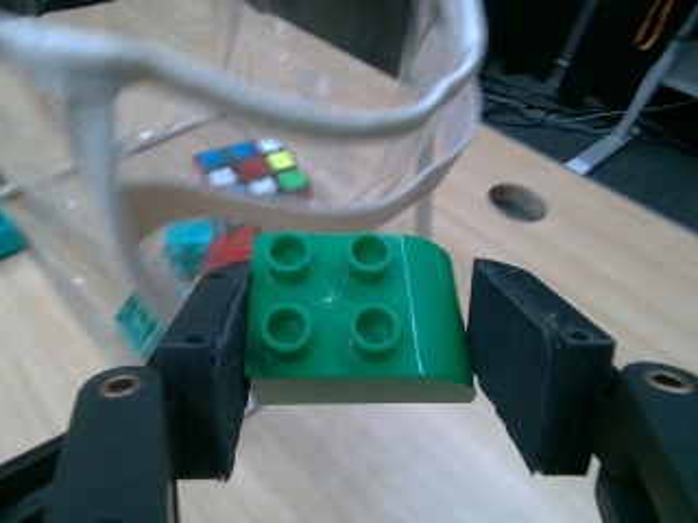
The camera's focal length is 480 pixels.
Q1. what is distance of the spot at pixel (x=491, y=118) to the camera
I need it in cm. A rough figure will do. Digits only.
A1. 185

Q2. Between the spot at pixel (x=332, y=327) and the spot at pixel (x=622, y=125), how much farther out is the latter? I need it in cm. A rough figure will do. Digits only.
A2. 169

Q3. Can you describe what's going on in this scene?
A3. A black two-fingered gripper is holding a green toy brick above a light wooden table. Behind it is a clear container with a pale rim, with a colourful puzzle cube and some teal and red blocks also in view. Cables and a metal leg can be seen on the dark floor in the background.

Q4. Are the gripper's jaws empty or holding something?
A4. They are closed around a green toy brick.

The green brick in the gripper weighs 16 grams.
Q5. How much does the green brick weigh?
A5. 16 grams

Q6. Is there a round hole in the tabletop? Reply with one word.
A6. Yes

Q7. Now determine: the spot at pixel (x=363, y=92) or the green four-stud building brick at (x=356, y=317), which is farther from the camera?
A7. spot at pixel (x=363, y=92)

